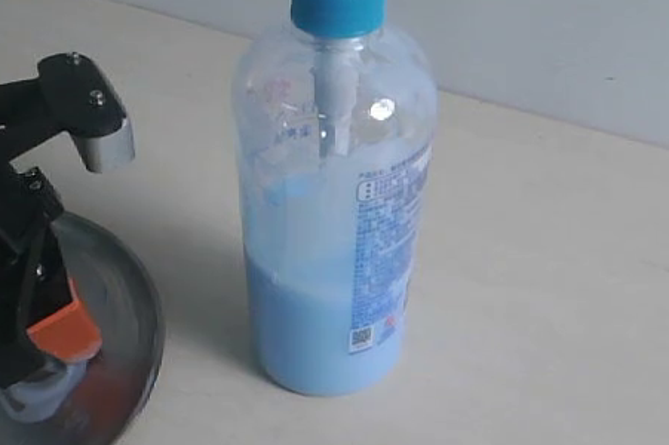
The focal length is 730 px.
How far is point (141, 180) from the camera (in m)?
0.49
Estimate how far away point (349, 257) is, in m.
0.30
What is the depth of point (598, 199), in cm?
49.4
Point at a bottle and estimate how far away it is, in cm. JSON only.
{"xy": [334, 98], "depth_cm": 26.8}
